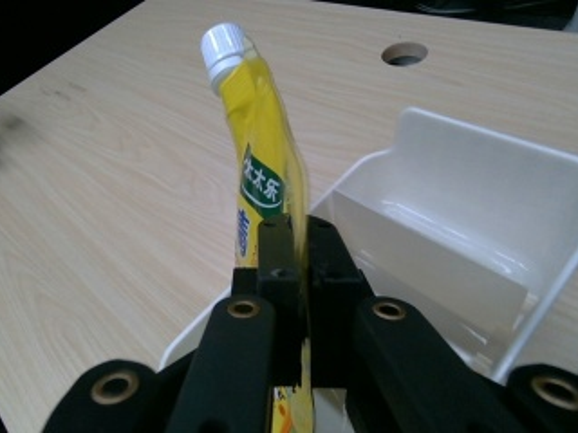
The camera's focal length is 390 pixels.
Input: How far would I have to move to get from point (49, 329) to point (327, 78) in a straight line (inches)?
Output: 15.1 inches.
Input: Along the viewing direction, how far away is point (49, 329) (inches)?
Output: 12.4 inches.
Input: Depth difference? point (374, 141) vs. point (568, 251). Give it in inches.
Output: 6.0 inches.
